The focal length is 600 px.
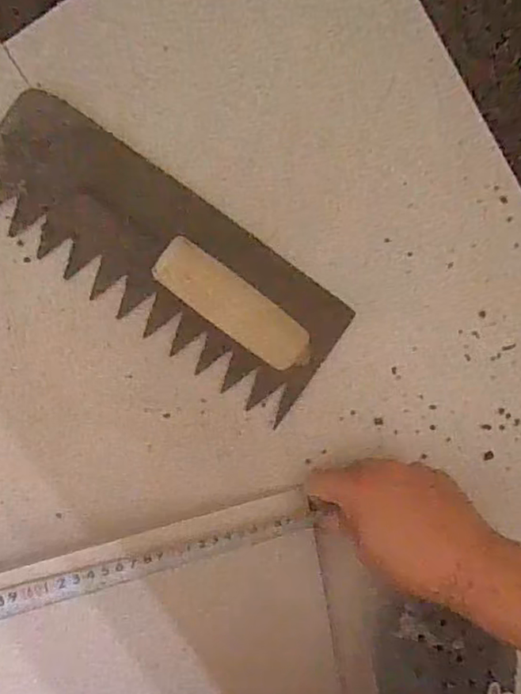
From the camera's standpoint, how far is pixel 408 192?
454 millimetres

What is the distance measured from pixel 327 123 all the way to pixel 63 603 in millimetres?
384

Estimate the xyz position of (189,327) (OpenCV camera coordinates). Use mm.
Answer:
(-52, -14, 440)

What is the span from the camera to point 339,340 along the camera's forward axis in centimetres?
45.8

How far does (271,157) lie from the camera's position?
451 millimetres

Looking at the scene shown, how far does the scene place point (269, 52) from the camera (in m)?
0.45

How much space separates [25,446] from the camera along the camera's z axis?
0.44m

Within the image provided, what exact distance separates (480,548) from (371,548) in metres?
0.07

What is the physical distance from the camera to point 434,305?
1.513 ft

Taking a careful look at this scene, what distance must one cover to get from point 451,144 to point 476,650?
1.208 feet

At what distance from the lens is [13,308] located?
43.2 cm

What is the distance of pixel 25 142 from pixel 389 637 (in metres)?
0.45

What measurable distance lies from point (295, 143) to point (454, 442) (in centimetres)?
25.3

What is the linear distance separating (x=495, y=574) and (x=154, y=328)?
275 millimetres

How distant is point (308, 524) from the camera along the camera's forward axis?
45.5 cm

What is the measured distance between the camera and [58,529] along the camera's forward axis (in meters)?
0.44

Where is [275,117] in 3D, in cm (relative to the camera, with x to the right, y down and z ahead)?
(0.9, -16.2, 45.0)

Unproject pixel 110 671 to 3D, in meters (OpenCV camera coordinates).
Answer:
(-0.107, 0.231, 0.397)
